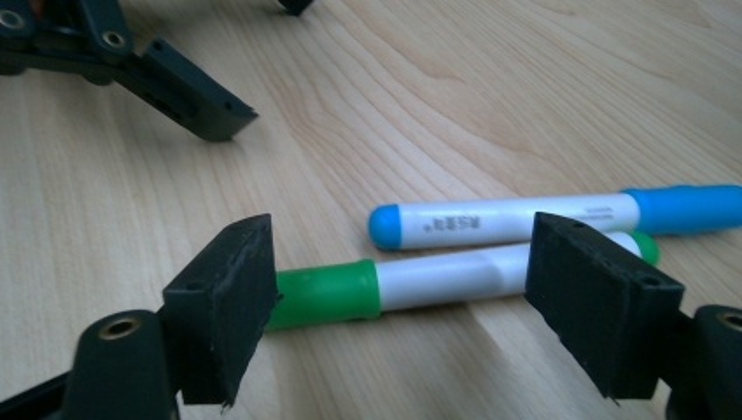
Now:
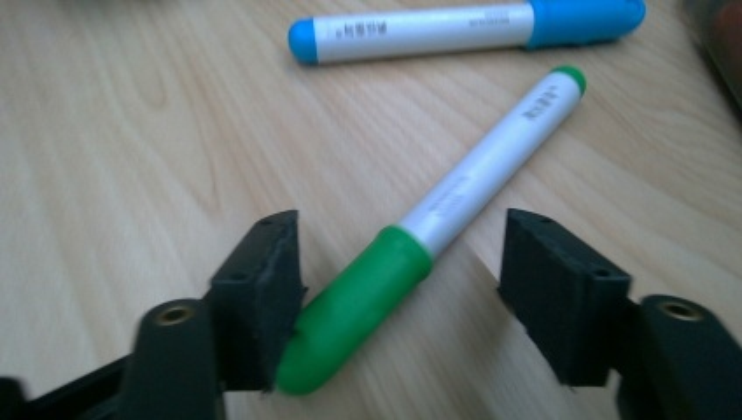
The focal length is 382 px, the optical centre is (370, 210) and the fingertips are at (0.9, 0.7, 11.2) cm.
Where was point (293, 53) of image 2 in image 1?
[372, 238]
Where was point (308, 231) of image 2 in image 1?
out of view
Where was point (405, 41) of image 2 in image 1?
[495, 233]
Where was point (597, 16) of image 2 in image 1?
[709, 212]
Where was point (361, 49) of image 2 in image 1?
[449, 242]
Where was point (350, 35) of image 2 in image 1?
[440, 229]
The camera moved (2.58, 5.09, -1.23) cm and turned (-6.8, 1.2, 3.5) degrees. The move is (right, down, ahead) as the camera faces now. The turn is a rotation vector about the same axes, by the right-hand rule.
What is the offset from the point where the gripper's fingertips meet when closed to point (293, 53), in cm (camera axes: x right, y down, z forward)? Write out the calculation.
Match in image 1: (372, 238)
Lens distortion: small
With the camera's turn undone = (372, 238) rotated by (6.8, -1.2, -3.5) degrees = (364, 193)
Shift in y = 193 − 53 = 140 px
Pixels from centre = 193 − 210 = -17 px
Depth = (focal length × move down − pixels from centre × move ahead) / shift = (382 × 5.09 − (-17) × (-1.23)) / 140 = (1944.38 − 20.91) / 140 = 1923.47 / 140 = 13.7 cm
Right of the camera = (x − centre x) × depth / focal length = (293 − 370) × 13.7 / 382 = -2.8 cm
Down from the camera = (y − centre y) × depth / focal length = (53 − 210) × 13.7 / 382 = -5.6 cm
From the fingertips = (right, down, depth) − fingertips = (-2.8, -5.6, 13.7) − (0.9, 0.7, 11.2) = (-3.7, -6.3, 2.5) cm
Between the fingers? no
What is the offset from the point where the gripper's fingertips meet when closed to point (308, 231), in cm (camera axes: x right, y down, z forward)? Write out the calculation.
Match in image 1: out of view, so can't triangulate
Estimated depth ≈ 11.3 cm
Right of the camera = (x − centre x) × depth / focal length = (308 − 370) × 11.3 / 382 = -1.8 cm
Down from the camera = (y − centre y) × depth / focal length = (231 − 210) × 11.3 / 382 = 0.6 cm
From the fingertips = (right, down, depth) − fingertips = (-1.8, 0.6, 11.3) − (0.9, 0.7, 11.2) = (-2.7, -0.1, 0.1) cm
Between the fingers? maybe
